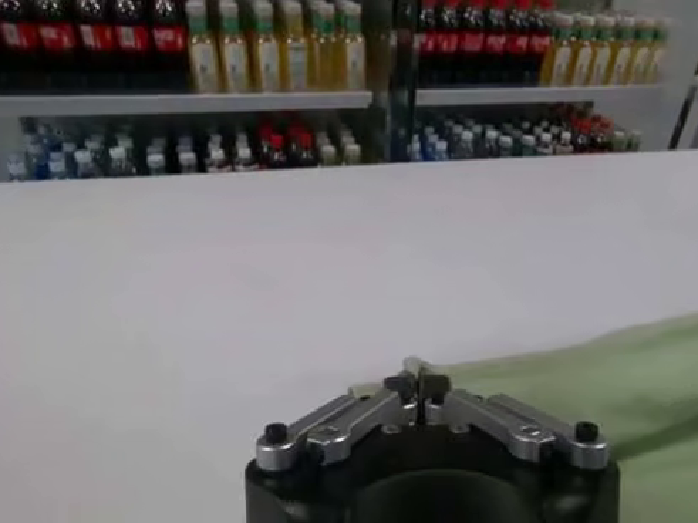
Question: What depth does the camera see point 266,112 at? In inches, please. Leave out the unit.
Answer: 55.6

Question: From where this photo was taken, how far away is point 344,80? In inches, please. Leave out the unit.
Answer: 47.7

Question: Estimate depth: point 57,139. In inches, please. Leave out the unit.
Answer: 51.1

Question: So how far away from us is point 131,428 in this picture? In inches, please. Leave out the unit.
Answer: 10.1

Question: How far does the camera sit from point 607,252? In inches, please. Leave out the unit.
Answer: 16.5

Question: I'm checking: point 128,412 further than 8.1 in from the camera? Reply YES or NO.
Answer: YES

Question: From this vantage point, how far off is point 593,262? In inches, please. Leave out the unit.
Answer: 16.0

